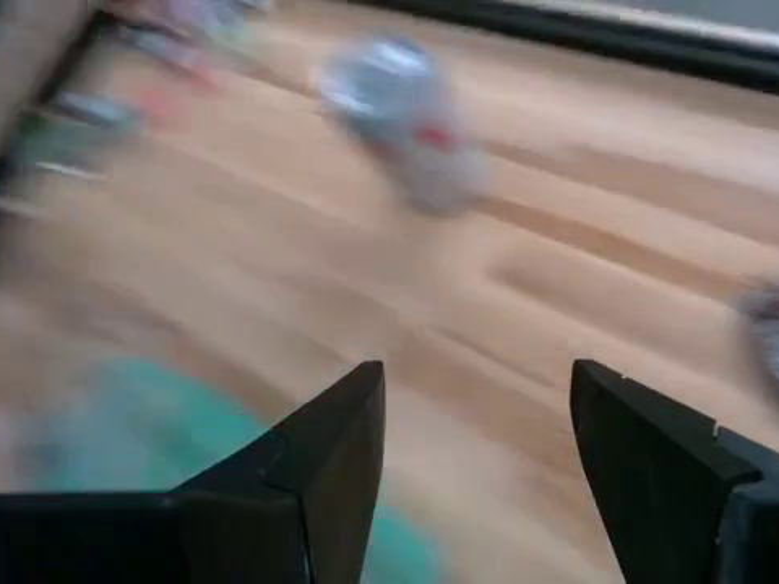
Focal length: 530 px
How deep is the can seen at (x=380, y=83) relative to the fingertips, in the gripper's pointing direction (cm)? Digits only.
20.1
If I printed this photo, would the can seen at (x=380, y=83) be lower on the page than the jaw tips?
no
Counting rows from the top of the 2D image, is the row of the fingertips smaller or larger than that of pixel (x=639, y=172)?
larger
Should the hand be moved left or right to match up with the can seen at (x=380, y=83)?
left
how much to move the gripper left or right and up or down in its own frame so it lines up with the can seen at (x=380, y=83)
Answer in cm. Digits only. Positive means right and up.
-4.0, 6.1
